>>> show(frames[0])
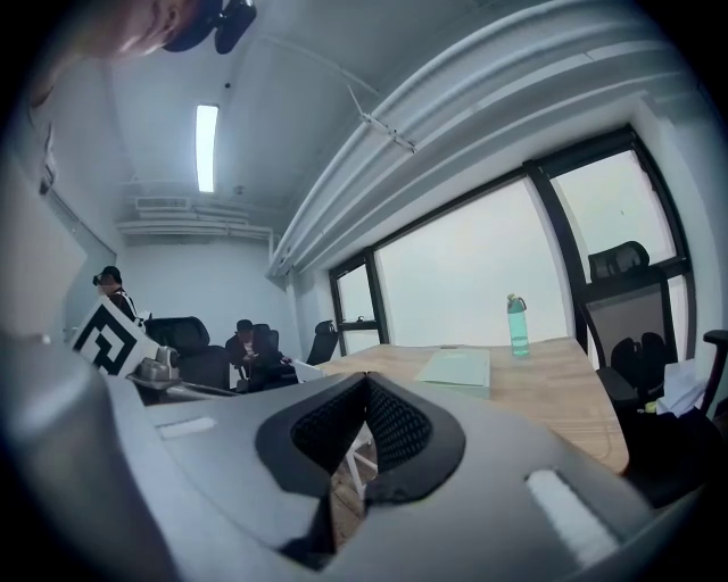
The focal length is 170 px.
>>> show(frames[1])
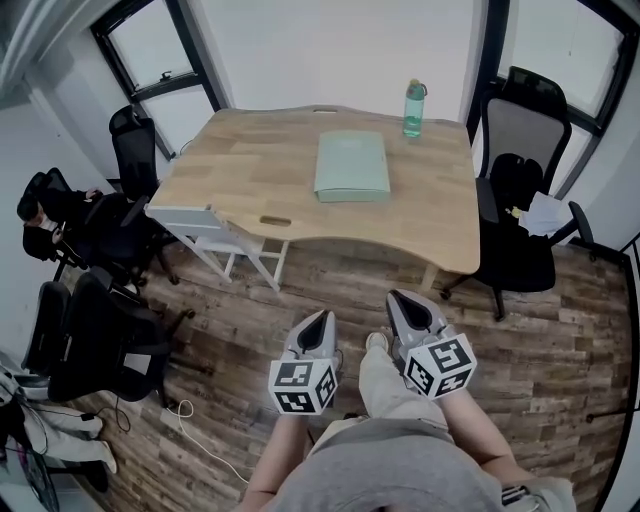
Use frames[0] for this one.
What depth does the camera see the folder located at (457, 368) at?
roughly 52 centimeters
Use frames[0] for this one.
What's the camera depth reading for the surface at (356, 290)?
roughly 223 centimeters
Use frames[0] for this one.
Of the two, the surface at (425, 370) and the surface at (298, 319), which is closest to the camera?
the surface at (425, 370)
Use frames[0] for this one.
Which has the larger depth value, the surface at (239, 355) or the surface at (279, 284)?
the surface at (279, 284)
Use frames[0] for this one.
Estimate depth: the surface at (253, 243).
roughly 282 centimeters
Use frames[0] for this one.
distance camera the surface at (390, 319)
roughly 182 centimeters
